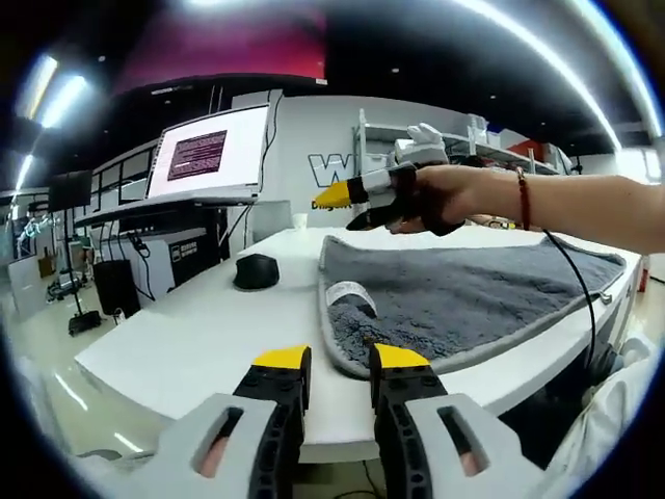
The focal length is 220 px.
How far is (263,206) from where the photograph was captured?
94.19 inches

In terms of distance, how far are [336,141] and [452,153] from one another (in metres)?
1.78

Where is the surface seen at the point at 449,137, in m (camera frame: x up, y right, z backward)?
(1.408, 1.421, -2.256)

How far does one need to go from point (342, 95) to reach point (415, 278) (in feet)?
10.60

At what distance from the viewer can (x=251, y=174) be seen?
413mm

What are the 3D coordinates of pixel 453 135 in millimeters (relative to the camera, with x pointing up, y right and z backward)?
(1426, 1464, -2211)

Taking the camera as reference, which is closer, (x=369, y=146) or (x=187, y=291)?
(x=187, y=291)

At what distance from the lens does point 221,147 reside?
0.42 meters

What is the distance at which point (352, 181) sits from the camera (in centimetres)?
25.1

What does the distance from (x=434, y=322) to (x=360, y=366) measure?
0.07 m

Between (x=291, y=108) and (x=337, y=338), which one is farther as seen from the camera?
(x=291, y=108)

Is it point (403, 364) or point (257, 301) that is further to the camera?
point (257, 301)

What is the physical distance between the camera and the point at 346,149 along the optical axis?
2726 millimetres

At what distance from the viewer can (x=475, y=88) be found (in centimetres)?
205.3

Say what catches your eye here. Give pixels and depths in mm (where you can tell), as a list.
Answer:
- white table [197,338]: 138 mm
- laptop [208,156]: 413 mm
- black mouse [256,271]: 257 mm
- white label [347,287]: 182 mm
- grey towel [457,296]: 194 mm
- black cable [582,281]

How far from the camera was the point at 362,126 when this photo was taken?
208.7cm

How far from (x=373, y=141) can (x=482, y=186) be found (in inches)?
112.20

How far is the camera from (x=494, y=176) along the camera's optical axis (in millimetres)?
186
